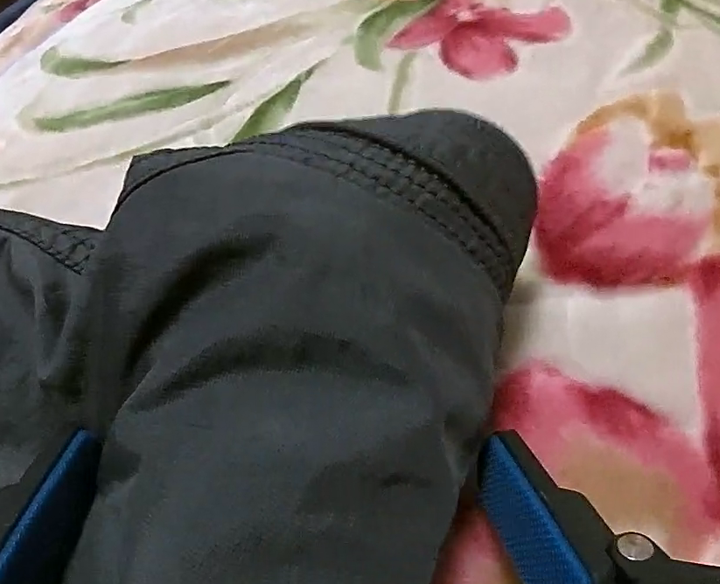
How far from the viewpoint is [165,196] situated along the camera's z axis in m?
0.112

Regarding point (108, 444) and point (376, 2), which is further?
point (376, 2)

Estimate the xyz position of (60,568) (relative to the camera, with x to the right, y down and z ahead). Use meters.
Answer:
(-0.051, 0.049, 0.079)

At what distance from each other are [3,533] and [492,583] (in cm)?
8.8

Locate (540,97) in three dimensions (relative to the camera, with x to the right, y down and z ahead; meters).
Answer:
(0.073, -0.077, 0.206)

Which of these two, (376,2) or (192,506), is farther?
(376,2)

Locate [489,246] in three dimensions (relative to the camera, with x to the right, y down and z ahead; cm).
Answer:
(2.9, -1.0, 12.1)

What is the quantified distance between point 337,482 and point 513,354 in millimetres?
69

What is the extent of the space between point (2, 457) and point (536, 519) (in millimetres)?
128

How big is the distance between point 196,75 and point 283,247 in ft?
0.674

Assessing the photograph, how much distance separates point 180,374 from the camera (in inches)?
3.69

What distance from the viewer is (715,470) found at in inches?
4.12

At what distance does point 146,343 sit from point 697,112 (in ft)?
0.700

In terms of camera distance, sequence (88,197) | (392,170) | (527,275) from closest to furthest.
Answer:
(392,170), (527,275), (88,197)

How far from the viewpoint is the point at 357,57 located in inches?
9.81

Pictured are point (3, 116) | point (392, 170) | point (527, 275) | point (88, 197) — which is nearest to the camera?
point (392, 170)

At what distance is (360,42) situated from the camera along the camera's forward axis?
10.18 inches

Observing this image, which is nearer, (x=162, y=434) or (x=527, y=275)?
(x=162, y=434)

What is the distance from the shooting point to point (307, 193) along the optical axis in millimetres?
109

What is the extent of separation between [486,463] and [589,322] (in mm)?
53

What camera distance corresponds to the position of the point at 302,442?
0.278ft

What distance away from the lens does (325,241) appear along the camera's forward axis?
104mm

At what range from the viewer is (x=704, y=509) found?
3.92 inches
